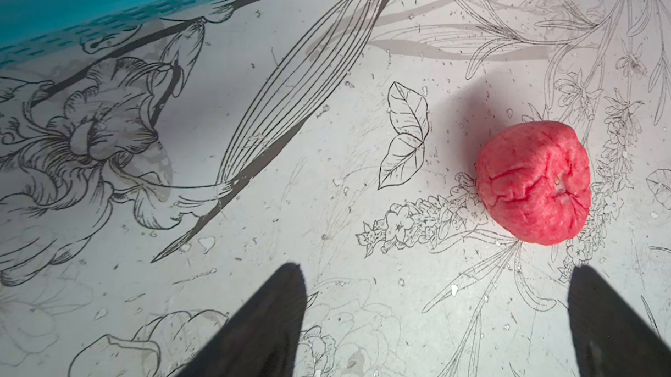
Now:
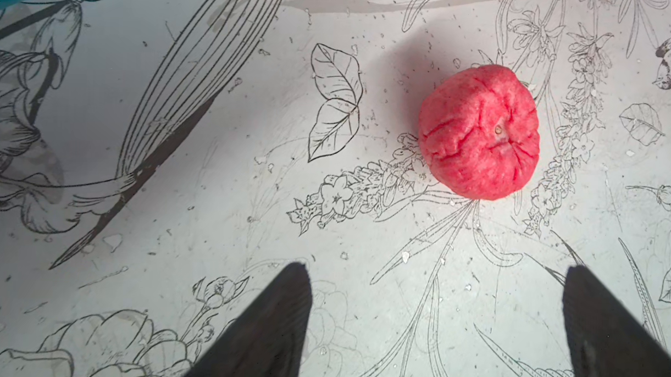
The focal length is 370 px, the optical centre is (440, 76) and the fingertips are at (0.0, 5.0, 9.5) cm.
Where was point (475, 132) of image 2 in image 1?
[542, 181]
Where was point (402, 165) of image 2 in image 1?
[457, 202]
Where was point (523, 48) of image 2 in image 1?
[566, 106]
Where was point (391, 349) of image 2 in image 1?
out of view
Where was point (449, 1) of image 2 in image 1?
[506, 56]
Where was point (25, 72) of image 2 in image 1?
[153, 79]
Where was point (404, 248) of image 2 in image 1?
[453, 281]
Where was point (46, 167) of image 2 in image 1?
[160, 167]
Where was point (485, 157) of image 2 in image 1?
[549, 205]
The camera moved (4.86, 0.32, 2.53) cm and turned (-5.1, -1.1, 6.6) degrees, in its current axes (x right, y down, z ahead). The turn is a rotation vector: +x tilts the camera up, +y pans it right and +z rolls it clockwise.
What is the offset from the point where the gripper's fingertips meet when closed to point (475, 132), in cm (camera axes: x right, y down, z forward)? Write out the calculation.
Same point in image 1: (542, 181)
Lens distortion: small
Without the rotation = (542, 181) rotated by (5.1, 1.1, -6.6) degrees = (557, 134)
Shift in x = 557 - 475 = 82 px
Pixels from centre = 557 - 440 = 117 px
Depth = (focal length * move right - pixels from centre * move ahead) / shift = (370 * 4.86 - 117 * 2.53) / 82 = (1798.2 - 296.01) / 82 = 1502.19 / 82 = 18.3 cm
Right of the camera: about 1.7 cm
Down from the camera: about 2.6 cm
From the fingertips = (right, down, depth) - fingertips = (1.7, 2.6, 18.3) - (0.0, 5.0, 9.5) = (1.7, -2.4, 8.8) cm
Between the fingers? no
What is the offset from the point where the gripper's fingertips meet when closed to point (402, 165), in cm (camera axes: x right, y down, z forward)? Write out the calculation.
Same point in image 1: (457, 202)
Lens distortion: small
Without the rotation = (457, 202) rotated by (5.1, 1.1, -6.6) degrees = (476, 163)
Shift in x = 476 - 402 = 74 px
Pixels from centre = 476 - 440 = 36 px
Depth = (focal length * move right - pixels from centre * move ahead) / shift = (370 * 4.86 - 36 * 2.53) / 74 = (1798.2 - 91.08) / 74 = 1707.12 / 74 = 23.1 cm
Right of the camera: about -2.3 cm
Down from the camera: about 5.2 cm
From the fingertips = (right, down, depth) - fingertips = (-2.3, 5.2, 23.1) - (0.0, 5.0, 9.5) = (-2.3, 0.2, 13.6) cm
Between the fingers? no
